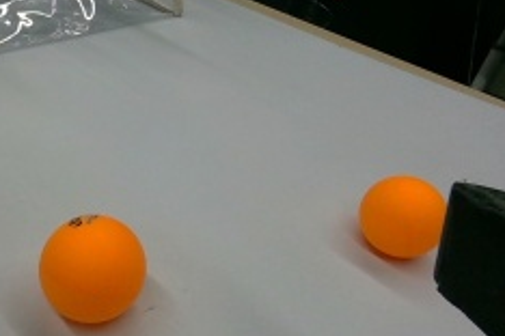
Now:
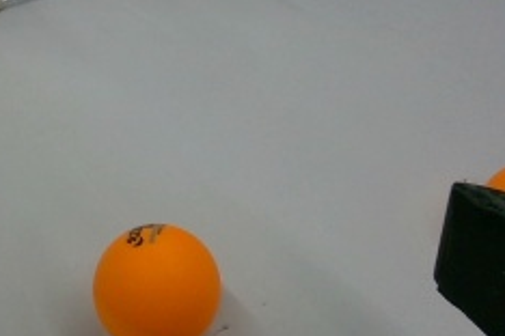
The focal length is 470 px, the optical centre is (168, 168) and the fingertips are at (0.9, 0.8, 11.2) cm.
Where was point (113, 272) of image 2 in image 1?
[57, 249]
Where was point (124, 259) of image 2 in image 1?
[66, 238]
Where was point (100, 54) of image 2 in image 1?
[50, 100]
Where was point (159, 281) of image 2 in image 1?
[94, 253]
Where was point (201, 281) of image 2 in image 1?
[130, 256]
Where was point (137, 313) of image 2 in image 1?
[75, 279]
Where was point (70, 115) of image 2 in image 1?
[21, 145]
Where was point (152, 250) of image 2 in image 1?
[89, 230]
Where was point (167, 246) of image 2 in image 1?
[101, 228]
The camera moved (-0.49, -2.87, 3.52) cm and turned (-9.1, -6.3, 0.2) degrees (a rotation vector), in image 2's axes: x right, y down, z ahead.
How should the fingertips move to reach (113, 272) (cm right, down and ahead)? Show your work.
Same point in image 1: (57, 249)
Lens distortion: small
Corrected for the turn = (57, 249) rotated by (9.1, 6.3, -0.2) degrees = (112, 173)
Shift in y = 173 - 272 = -99 px
Pixels from centre = 173 - 168 = 5 px
Depth = (focal length × move down - pixels from centre × move ahead) / shift = (470 × (-2.87) - 5 × 3.52) / (-99) = (-1348.9 - 17.6) / (-99) = -1366.5 / (-99) = 13.8 cm
Right of the camera = (x - centre x) × depth / focal length = (113 - 168) × 13.8 / 470 = -1.6 cm
Down from the camera = (y - centre y) × depth / focal length = (272 - 168) × 13.8 / 470 = 3.1 cm
Offset = (right, down, depth) - fingertips = (-1.6, 3.1, 13.8) - (0.9, 0.8, 11.2) = (-2.5, 2.3, 2.6) cm
Would closing now pinch that exact spot? no
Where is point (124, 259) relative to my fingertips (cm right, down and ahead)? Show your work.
Same point in image 1: (66, 238)
Lens distortion: small
Corrected for the turn = (66, 238) rotated by (9.1, 6.3, -0.2) degrees = (120, 162)
Shift in y = 162 - 259 = -97 px
Pixels from centre = 162 - 168 = -6 px
Depth = (focal length × move down - pixels from centre × move ahead) / shift = (470 × (-2.87) - (-6) × 3.52) / (-97) = (-1348.9 - (-21.12)) / (-97) = -1327.78 / (-97) = 13.7 cm
Right of the camera = (x - centre x) × depth / focal length = (124 - 168) × 13.7 / 470 = -1.3 cm
Down from the camera = (y - centre y) × depth / focal length = (259 - 168) × 13.7 / 470 = 2.7 cm
Offset = (right, down, depth) - fingertips = (-1.3, 2.7, 13.7) - (0.9, 0.8, 11.2) = (-2.2, 1.9, 2.5) cm
Would closing now pinch that exact spot? no
